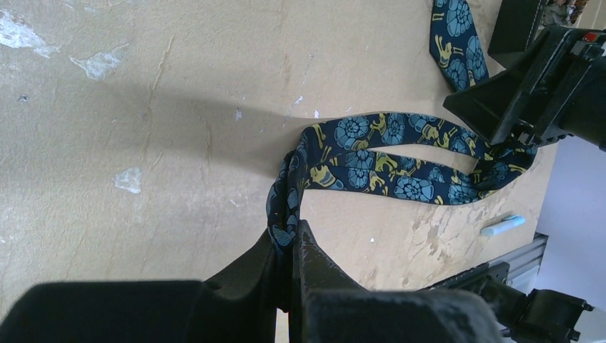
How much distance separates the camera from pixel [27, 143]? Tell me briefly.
About 16.3 cm from the camera.

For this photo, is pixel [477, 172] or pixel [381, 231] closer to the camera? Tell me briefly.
Pretty sure it's pixel [381, 231].

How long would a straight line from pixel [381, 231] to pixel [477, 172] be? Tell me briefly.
Estimated: 17.6 cm.

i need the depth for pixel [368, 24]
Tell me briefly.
It's about 27.6 cm away.

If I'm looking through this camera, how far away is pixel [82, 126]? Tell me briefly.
It's 17.5 cm away.

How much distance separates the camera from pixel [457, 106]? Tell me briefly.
It's about 31.6 cm away.

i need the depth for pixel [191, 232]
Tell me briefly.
Roughly 22.6 cm from the viewpoint.

